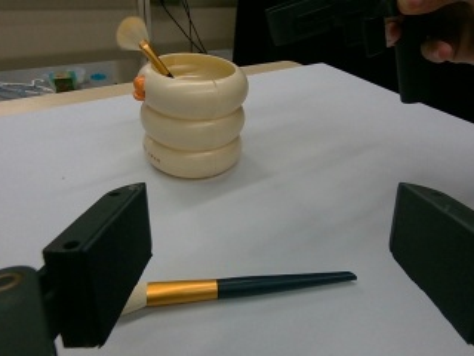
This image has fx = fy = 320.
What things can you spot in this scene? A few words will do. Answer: Two brushes, cream ribbed cup, white tabletop, black gripper jaws, hand, cables
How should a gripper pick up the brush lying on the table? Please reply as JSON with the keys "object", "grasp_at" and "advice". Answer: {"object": "brush lying on the table", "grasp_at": "the handle", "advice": "Close the jaws gently across the handle and keep clear of the bristles."}
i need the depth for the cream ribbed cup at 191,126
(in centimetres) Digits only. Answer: 28.1
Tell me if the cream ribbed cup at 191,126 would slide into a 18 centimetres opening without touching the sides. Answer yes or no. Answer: Yes.
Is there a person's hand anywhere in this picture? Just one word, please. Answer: Yes
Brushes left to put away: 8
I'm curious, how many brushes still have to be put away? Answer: There are 8 brushes left to put away.
